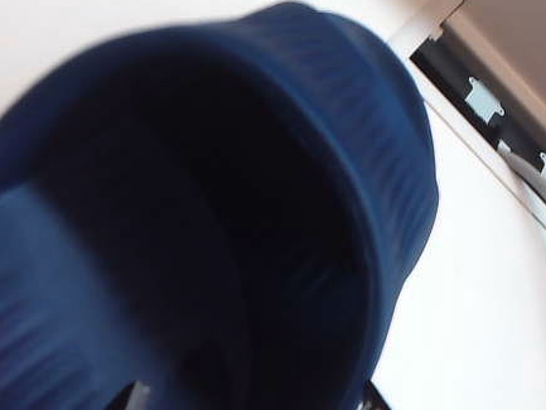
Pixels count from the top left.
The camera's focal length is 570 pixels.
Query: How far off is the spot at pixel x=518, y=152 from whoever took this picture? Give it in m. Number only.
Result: 0.317
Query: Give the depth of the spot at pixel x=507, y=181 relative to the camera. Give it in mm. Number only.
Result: 298
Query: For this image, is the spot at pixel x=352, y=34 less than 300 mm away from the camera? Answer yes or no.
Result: yes
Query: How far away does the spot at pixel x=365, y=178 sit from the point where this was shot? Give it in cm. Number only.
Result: 13.1
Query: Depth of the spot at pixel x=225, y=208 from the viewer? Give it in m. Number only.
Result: 0.177
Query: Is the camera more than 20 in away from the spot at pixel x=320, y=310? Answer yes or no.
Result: no
